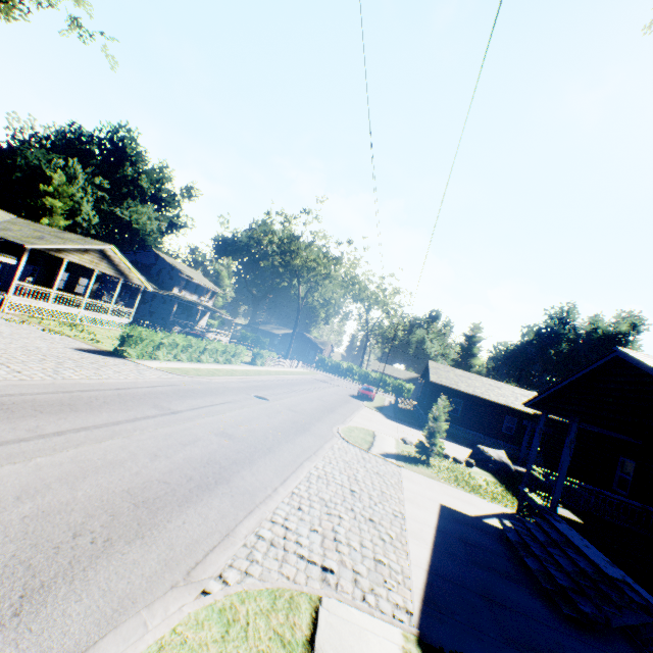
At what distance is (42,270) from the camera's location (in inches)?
1020

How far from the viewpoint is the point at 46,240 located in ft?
74.9

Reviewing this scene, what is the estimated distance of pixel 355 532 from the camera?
7.88 metres

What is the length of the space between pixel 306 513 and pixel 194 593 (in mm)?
3628

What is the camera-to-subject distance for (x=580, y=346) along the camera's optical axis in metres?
72.0

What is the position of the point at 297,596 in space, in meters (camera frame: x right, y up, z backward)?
(-0.47, -4.33, -5.23)

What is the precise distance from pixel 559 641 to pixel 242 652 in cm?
645

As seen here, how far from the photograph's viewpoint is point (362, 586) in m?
6.07

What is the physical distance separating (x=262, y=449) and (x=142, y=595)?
7055mm

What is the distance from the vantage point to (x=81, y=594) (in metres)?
4.21

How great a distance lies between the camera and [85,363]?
1488 cm

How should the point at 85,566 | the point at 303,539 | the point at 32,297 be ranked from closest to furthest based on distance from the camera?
the point at 85,566 < the point at 303,539 < the point at 32,297

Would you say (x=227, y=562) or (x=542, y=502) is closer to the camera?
(x=227, y=562)

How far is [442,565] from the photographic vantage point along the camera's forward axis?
7.75 meters

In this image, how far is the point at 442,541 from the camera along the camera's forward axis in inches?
355

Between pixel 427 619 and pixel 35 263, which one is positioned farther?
pixel 35 263

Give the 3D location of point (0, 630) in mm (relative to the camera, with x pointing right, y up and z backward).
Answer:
(-3551, -3307, -3557)

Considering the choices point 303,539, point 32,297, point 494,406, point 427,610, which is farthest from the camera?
point 494,406

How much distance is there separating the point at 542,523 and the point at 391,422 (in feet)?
55.8

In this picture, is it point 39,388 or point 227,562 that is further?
point 39,388

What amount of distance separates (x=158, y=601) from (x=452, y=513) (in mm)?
9937

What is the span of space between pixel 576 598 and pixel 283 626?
7.23 m

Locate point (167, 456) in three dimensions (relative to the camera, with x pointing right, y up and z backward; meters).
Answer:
(-4.22, -3.46, -8.68)
